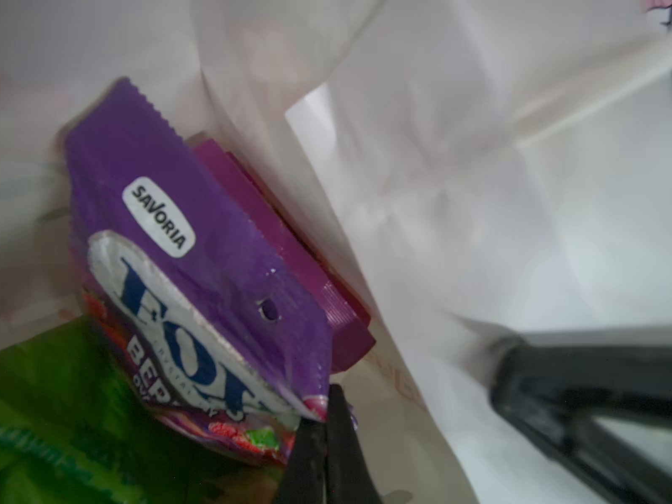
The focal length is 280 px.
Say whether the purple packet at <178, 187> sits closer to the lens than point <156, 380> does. yes
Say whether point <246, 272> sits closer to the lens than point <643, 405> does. no
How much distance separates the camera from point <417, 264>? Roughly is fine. approx. 68 mm
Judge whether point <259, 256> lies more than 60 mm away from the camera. yes
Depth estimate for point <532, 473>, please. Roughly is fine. approx. 78 mm
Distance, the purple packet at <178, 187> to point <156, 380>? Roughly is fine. approx. 71 mm
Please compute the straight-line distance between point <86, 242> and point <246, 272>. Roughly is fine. approx. 53 mm
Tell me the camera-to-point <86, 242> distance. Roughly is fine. approx. 86 mm
